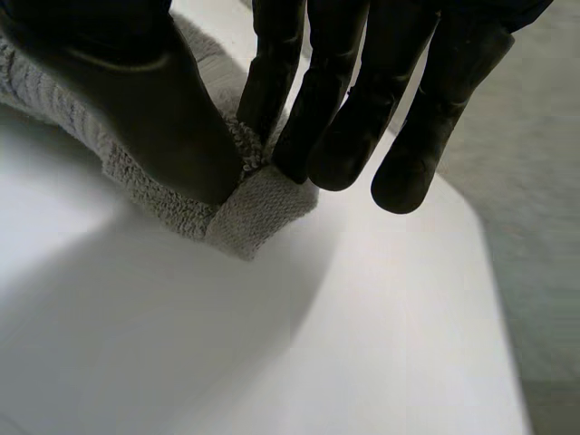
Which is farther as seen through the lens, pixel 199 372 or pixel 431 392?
pixel 431 392

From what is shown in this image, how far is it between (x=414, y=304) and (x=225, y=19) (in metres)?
0.434

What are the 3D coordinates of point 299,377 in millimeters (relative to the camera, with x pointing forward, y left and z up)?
(230, -8, -105)

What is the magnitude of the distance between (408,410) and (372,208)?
0.202 meters

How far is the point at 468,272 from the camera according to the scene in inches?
17.69

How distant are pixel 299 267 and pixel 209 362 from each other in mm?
103

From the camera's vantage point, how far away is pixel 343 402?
0.241 meters

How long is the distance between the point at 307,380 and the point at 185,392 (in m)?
0.083

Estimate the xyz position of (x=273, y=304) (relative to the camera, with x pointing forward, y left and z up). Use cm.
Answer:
(24.5, 0.9, -6.2)

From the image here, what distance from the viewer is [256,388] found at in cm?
20.9

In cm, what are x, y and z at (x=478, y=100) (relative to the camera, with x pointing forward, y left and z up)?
(50.1, -27.1, 16.2)

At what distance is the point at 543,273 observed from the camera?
580 mm

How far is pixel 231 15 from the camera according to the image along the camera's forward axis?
50.2cm

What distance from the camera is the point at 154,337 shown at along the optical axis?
18.9 centimetres

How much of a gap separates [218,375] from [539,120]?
528 millimetres

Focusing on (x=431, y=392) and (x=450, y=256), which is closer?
(x=431, y=392)

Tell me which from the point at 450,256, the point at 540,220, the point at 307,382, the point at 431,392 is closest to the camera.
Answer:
the point at 307,382

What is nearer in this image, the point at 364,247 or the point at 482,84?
the point at 364,247

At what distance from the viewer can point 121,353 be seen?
17.7 centimetres

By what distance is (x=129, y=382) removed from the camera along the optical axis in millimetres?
172

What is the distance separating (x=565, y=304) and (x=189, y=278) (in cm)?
65.5

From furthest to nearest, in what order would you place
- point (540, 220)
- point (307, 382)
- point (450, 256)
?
1. point (540, 220)
2. point (450, 256)
3. point (307, 382)

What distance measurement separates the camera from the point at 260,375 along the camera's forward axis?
215 mm
